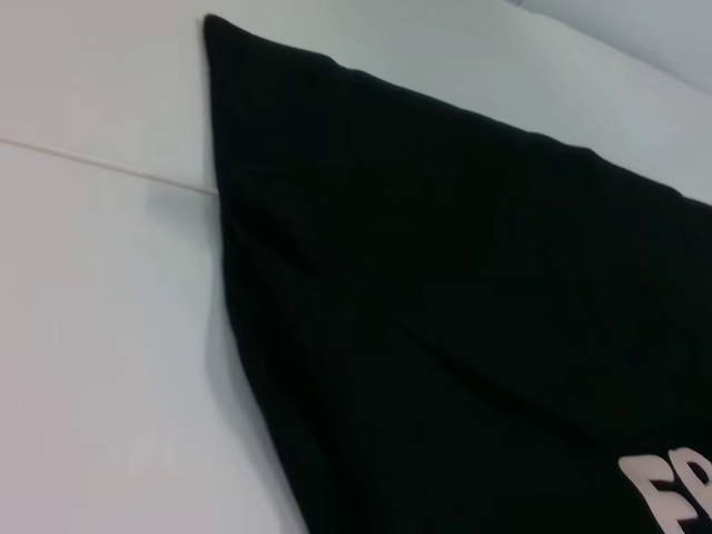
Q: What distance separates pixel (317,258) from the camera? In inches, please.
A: about 11.7 in
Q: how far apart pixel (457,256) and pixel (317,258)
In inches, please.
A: about 3.7 in
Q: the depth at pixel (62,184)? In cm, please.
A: about 26.9 cm
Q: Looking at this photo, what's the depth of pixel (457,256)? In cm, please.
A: about 35.7 cm
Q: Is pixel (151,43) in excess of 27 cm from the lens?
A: yes
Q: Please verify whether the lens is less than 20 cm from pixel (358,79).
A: no
